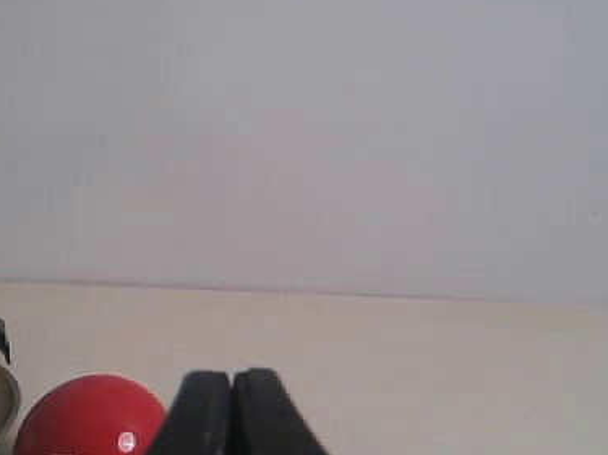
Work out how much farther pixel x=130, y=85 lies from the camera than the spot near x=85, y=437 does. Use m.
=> Roughly 0.261 meters.
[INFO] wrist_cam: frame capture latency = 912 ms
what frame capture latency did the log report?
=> The log reported a frame capture latency of 912 ms.
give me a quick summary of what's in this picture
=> A mostly bare pale surface in front of a plain light wall, with a shiny red rounded object at the lower left, part of a greyish curved thing at the left edge, and dark gripper fingers at the bottom.
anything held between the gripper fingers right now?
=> No, nothing is visible between the dark gripper fingers.
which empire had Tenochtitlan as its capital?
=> The Aztec Empire
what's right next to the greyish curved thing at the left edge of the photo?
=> A shiny red rounded object is next to it.
